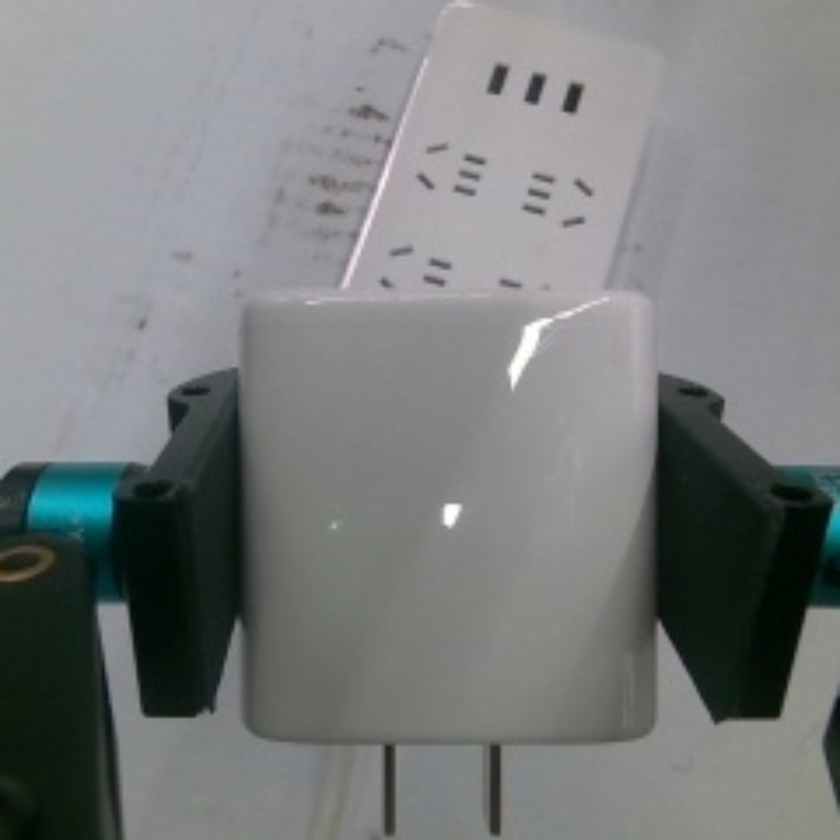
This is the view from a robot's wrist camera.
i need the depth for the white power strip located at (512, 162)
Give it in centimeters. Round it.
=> 27
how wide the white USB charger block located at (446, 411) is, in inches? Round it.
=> 2
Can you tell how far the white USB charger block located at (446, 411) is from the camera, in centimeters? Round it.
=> 9
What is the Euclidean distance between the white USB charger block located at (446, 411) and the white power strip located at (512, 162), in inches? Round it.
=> 8
